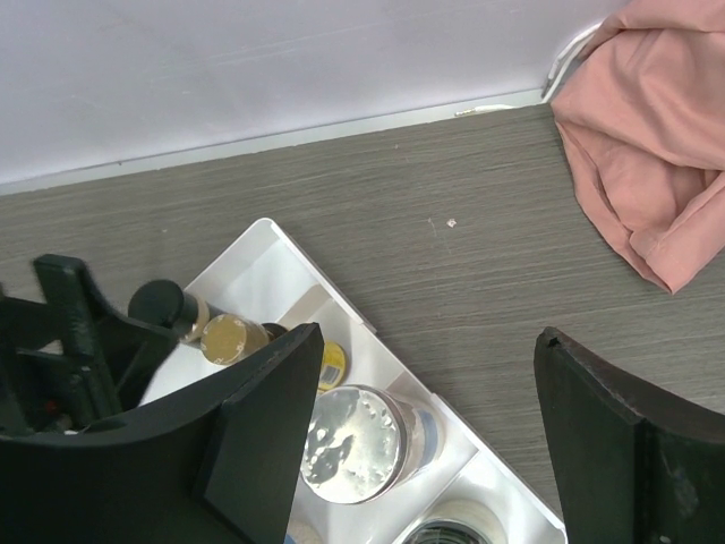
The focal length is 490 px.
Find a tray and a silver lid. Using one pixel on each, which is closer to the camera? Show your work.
Tray: pixel (264, 282), depth ≈ 44.2 cm
Silver lid: pixel (354, 452), depth ≈ 24.0 cm
Depths: 24.0 < 44.2
Answer: silver lid
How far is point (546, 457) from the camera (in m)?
0.366
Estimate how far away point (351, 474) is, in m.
0.237
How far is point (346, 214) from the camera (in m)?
0.452
